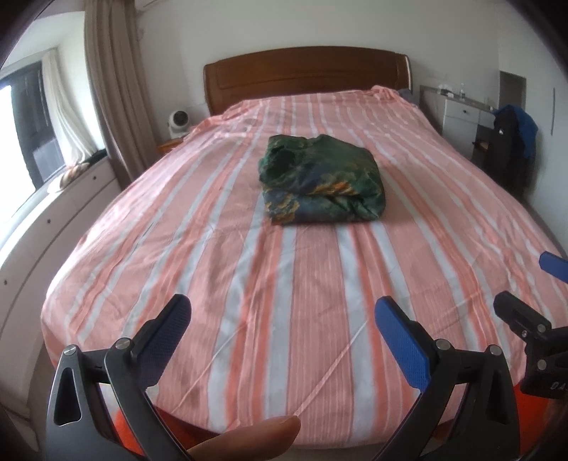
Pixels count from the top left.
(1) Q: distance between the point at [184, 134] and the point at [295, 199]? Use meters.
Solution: 1.916 m
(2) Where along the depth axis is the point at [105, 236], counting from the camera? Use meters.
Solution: 0.520 m
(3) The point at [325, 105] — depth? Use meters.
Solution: 1.366 m
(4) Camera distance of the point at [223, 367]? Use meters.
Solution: 0.252 m
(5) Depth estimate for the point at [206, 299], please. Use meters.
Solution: 0.340 m
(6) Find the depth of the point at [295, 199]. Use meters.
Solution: 0.451 m
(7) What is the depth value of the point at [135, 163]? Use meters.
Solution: 1.707 m
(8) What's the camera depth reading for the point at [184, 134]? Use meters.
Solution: 1.826 m
